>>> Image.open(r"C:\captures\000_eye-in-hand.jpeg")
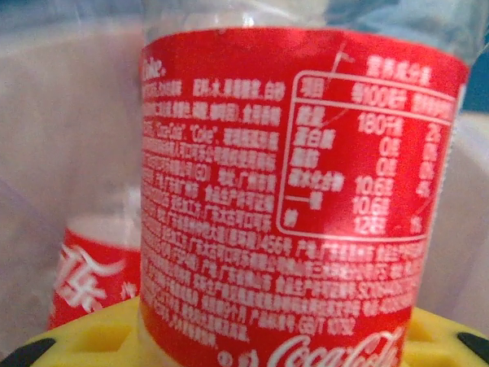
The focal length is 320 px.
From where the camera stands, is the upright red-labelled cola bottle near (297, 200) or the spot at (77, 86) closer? The nearer one is the upright red-labelled cola bottle near (297, 200).
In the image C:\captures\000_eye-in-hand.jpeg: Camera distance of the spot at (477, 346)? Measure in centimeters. Its depth is about 6 centimeters.
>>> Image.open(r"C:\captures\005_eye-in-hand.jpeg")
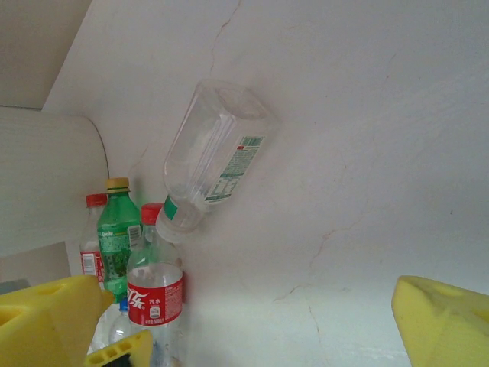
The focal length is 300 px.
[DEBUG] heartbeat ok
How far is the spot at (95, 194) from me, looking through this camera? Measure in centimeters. 45 centimeters from the camera.
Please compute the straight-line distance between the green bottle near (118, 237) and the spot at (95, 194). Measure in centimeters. Around 11 centimeters.
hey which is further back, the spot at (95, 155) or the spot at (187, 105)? Probably the spot at (95, 155).
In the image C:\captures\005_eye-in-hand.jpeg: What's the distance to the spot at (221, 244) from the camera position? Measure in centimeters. It's about 31 centimeters away.
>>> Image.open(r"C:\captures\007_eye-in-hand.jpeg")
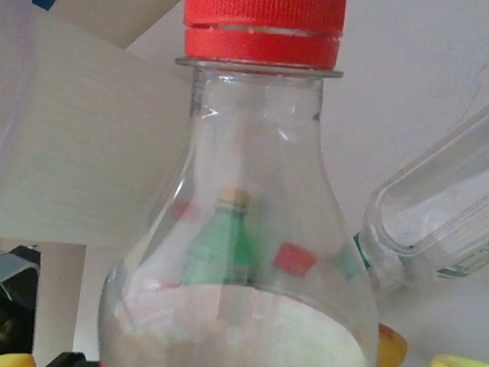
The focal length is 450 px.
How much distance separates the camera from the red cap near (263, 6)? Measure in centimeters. Approximately 8 centimeters.
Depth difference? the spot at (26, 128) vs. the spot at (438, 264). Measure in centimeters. The spot at (26, 128) is farther by 14 centimeters.
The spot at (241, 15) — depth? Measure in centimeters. It's 8 centimeters away.
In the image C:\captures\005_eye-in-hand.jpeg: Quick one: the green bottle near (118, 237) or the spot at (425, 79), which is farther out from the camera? I think the green bottle near (118, 237).
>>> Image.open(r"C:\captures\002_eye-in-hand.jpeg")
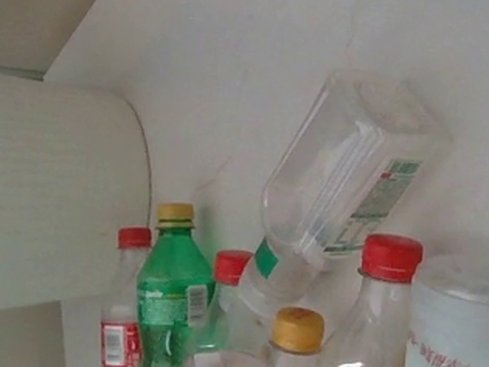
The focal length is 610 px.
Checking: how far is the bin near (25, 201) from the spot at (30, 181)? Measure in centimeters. approx 2 centimeters
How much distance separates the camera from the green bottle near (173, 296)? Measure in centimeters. 47 centimeters or so.
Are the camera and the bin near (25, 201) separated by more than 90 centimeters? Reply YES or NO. NO.
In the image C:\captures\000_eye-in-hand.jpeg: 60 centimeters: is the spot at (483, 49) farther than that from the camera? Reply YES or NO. NO.
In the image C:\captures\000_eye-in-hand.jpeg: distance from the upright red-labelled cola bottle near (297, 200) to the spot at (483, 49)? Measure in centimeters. I'd say 43 centimeters.
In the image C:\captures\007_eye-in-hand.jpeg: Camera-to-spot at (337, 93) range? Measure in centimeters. Somewhere near 37 centimeters.
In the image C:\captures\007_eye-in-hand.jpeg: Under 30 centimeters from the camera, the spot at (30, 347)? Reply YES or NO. YES.
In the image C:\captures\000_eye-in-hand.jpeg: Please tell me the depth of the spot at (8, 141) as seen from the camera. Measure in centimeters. It's 14 centimeters away.
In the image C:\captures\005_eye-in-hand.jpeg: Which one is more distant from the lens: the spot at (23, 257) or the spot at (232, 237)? The spot at (23, 257) is more distant.
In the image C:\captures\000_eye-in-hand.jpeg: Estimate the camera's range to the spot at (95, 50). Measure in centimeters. It's 13 centimeters away.
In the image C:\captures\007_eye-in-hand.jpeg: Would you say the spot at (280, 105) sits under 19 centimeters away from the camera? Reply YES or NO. YES.
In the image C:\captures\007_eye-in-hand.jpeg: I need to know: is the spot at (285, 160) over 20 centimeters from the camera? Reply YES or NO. NO.
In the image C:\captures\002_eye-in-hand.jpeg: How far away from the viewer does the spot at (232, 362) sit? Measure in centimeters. 41 centimeters from the camera.
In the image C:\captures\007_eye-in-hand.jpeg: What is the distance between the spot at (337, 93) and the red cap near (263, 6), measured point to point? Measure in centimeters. Straight line: 30 centimeters.
